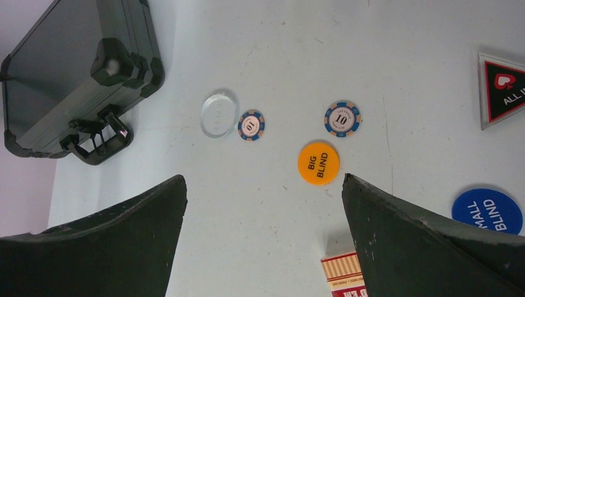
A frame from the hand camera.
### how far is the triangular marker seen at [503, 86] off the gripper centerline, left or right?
Right: 21.0 centimeters

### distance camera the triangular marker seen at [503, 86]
23.2 centimeters

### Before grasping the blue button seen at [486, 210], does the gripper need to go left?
No

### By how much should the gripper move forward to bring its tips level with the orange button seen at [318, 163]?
10.2 centimeters

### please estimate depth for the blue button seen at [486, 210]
23.2 centimeters

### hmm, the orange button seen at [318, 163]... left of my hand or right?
Right

